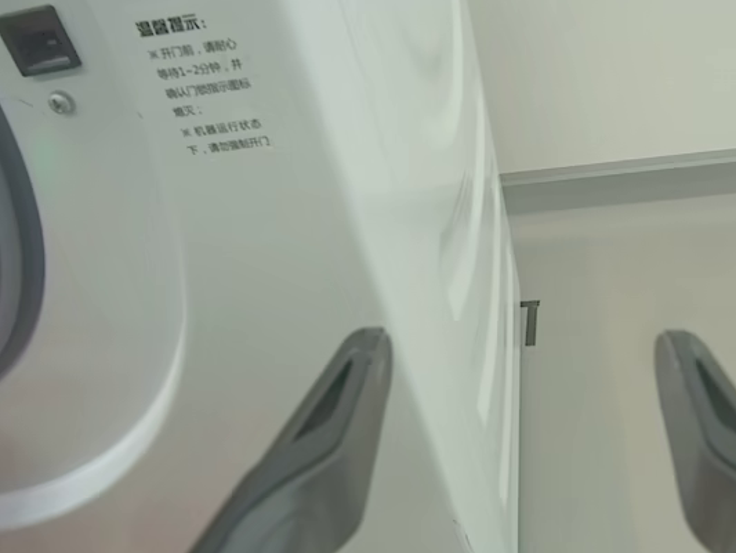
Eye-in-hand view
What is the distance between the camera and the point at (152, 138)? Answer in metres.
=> 0.258 metres
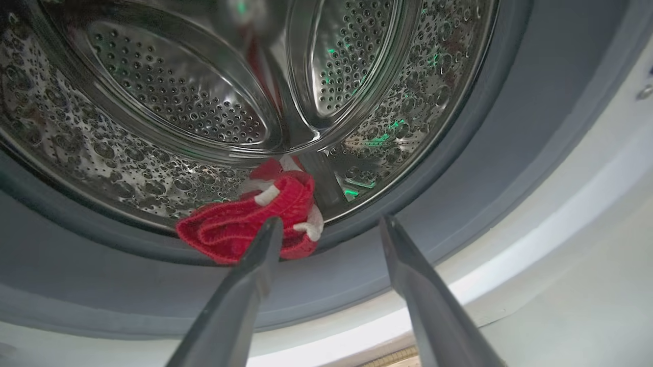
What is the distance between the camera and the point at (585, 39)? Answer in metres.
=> 0.098 metres
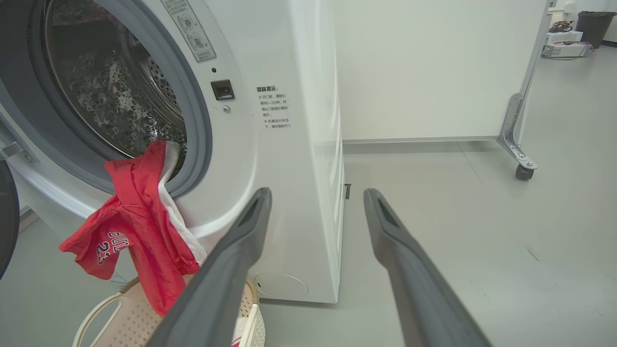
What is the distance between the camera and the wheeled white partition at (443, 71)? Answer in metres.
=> 0.779 metres
